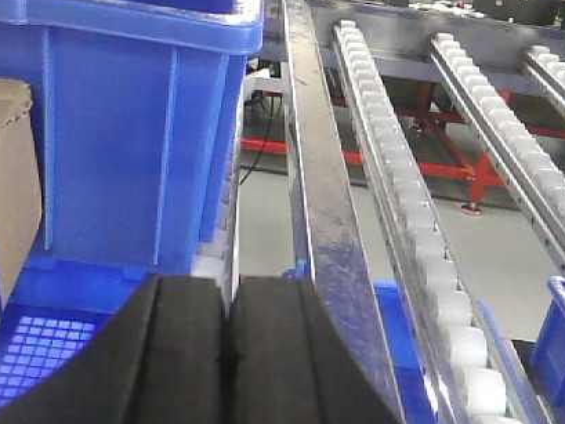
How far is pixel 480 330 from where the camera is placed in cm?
47.3

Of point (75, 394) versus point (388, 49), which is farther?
point (388, 49)

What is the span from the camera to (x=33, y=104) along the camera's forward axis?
0.355 m

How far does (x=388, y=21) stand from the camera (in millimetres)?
1153

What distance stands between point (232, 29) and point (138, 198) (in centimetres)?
11.8

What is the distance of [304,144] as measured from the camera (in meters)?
0.610

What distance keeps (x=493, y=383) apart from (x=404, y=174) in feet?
0.878

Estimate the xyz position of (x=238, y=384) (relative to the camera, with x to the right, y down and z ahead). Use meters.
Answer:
(-0.006, 0.022, 0.088)

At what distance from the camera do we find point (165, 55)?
339mm

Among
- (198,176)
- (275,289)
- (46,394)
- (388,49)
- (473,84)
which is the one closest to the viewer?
(46,394)

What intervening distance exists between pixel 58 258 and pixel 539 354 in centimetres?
81.1

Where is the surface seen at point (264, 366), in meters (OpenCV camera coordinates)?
(-0.002, 0.020, 0.091)

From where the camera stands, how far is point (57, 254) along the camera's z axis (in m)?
0.411

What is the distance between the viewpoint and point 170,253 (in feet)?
1.376

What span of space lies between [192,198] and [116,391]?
315 mm

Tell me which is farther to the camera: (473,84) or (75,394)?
(473,84)

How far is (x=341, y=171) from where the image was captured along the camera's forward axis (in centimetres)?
57.8

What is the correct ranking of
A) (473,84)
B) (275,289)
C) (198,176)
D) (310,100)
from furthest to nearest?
(473,84) > (310,100) > (198,176) > (275,289)

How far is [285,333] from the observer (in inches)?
3.91

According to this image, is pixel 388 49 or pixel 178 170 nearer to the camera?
pixel 178 170

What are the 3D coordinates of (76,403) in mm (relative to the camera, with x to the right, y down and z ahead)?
(-23, 22, 77)

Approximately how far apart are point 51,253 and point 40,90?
4.27 inches

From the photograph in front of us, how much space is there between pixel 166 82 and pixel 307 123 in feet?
1.012
